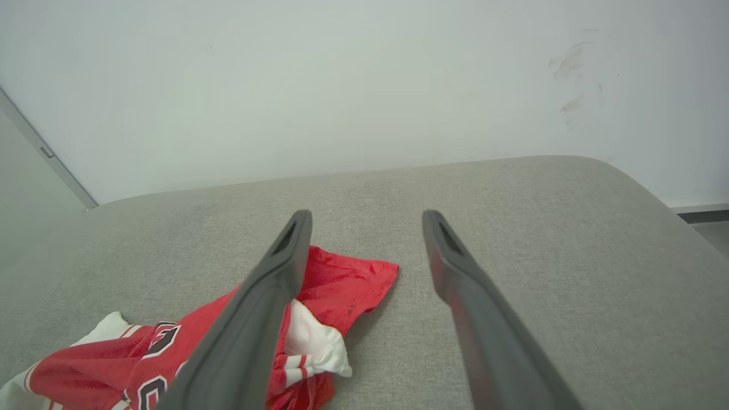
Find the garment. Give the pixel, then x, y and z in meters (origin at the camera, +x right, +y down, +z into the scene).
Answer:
(342, 279), at (-0.021, 0.082, 0.294)

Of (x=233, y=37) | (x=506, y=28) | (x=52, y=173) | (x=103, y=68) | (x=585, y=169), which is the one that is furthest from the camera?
(x=52, y=173)

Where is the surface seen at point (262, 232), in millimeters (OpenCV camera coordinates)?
(-144, 43, 402)

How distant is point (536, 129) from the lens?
0.612 metres

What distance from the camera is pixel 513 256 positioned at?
29.9cm

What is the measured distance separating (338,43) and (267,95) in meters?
0.200

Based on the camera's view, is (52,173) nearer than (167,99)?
No

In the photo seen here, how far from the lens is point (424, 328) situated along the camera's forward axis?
251 millimetres

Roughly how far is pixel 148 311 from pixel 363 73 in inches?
21.45

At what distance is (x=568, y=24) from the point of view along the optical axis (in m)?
0.494

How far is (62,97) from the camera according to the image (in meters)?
0.691

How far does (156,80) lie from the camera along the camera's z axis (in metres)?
0.640

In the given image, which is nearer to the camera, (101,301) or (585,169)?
(101,301)

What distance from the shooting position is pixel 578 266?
0.278m

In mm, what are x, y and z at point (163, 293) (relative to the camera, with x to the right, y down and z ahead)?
(-247, 113, 338)

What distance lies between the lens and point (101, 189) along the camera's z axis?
2.873 ft

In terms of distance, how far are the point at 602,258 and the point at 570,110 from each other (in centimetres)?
43.9
